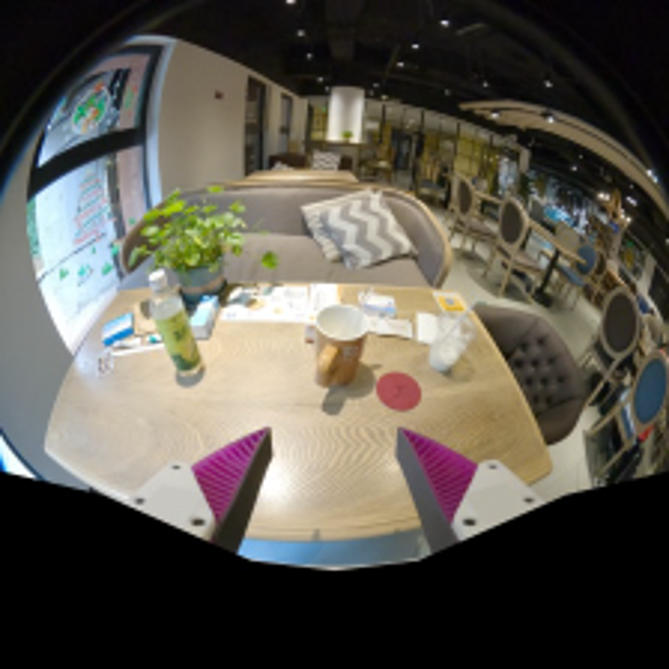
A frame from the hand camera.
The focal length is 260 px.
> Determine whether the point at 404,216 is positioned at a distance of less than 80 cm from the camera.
No.
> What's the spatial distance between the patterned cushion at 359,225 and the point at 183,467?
133.7 cm.
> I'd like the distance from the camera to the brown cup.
39.6 cm.
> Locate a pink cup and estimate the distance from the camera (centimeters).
Not in this picture.
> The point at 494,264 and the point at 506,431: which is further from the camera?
The point at 494,264.
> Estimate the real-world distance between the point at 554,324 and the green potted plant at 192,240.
311.5 cm.
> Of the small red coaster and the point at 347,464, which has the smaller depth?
The point at 347,464.
